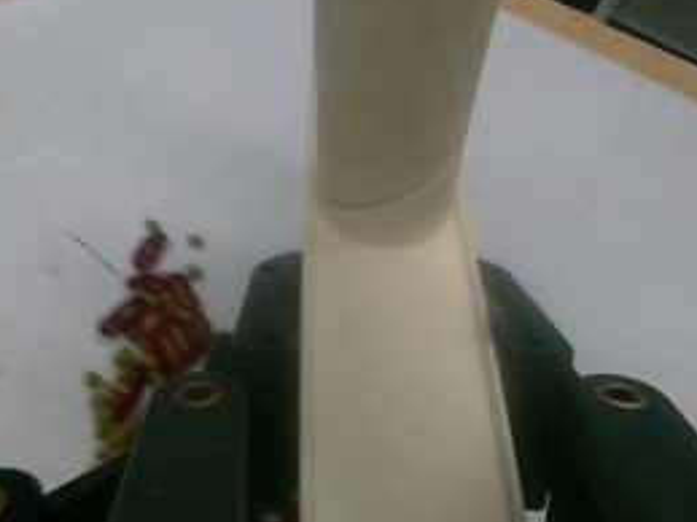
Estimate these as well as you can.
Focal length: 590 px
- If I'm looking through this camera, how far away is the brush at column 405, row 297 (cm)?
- ~9.0 cm.
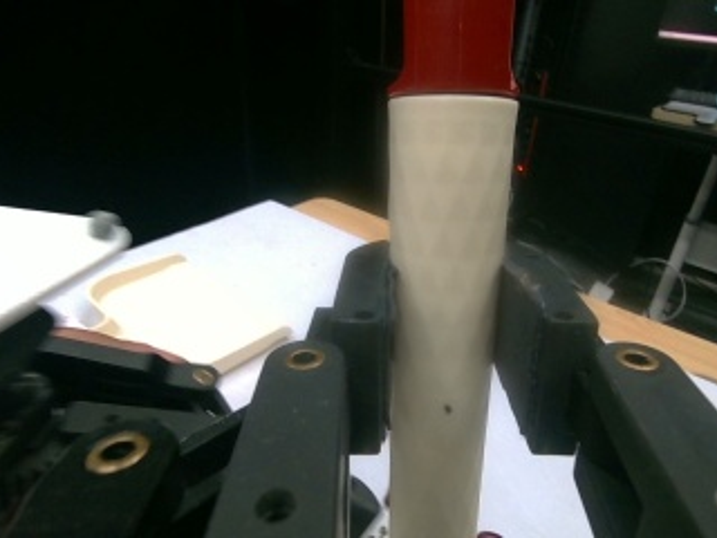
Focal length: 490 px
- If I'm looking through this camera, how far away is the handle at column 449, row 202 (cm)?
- ~8.6 cm.
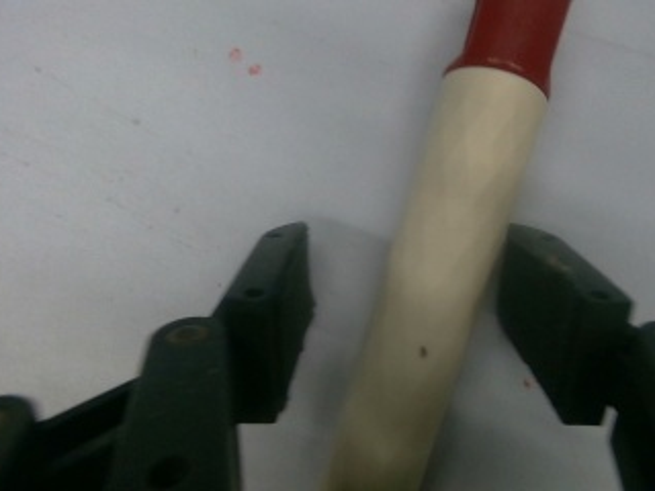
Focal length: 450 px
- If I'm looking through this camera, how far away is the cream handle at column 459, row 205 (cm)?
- ~8.0 cm.
